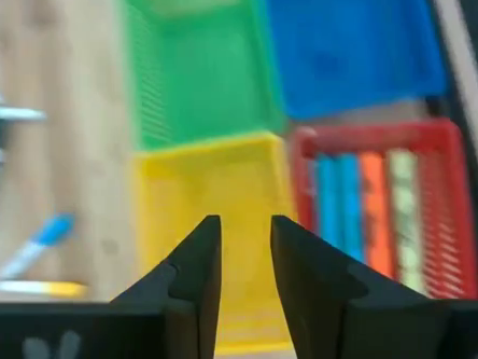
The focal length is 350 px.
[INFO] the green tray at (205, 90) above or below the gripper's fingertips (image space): above
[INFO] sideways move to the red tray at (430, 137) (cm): 15.2 right
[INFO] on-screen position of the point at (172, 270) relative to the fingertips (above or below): below
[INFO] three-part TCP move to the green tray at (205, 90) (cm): 1.7 left / 0.8 up / 23.8 forward
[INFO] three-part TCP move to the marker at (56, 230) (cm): 16.0 left / 11.9 down / 19.7 forward
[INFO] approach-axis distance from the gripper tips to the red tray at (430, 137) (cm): 15.4
